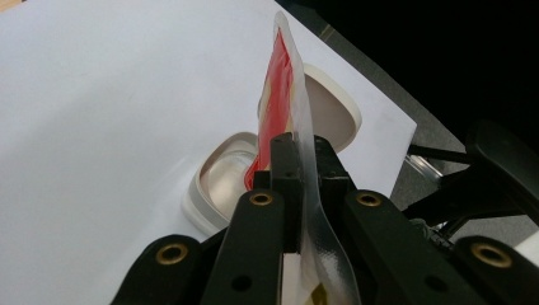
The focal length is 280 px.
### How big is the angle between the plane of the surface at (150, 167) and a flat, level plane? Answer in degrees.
0

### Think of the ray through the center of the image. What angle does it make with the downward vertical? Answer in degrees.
30

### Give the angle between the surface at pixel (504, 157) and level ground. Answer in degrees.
7

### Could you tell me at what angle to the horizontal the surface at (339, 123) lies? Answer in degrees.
79

